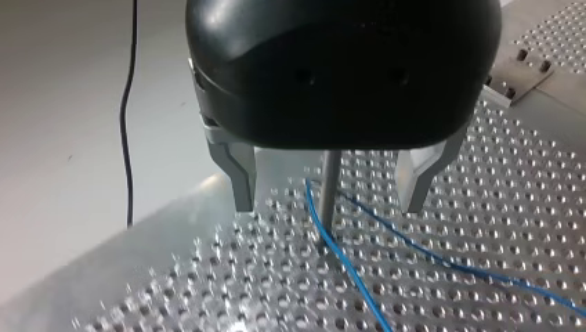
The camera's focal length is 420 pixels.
<question>Give me the range from the camera to the spot at pixel (343, 226). Roughly is fine. Write numbers in words.</question>
<answer>three hundred fifty-five millimetres</answer>
<question>What's the distance to the upright post at (329, 187) from the camera position? Roughly is fine. Write numbers in words.</question>
<answer>two hundred ninety-two millimetres</answer>
<question>Report the depth value at the spot at pixel (129, 215). Roughly is fine. Write numbers in words.</question>
<answer>three hundred sixty-five millimetres</answer>
<question>How far into the scene is the spot at pixel (169, 259), counting from the camera? Roughly is fine. Write numbers in words.</question>
<answer>three hundred thirty-two millimetres</answer>
<question>Please report the distance between the lens and the spot at pixel (344, 191). Roughly is fine. Write numbers in words.</question>
<answer>three hundred seventy-eight millimetres</answer>
<question>What depth would a depth sensor at the camera report for the spot at pixel (161, 256)? Roughly is fine. Write numbers in words.</question>
<answer>three hundred thirty-four millimetres</answer>
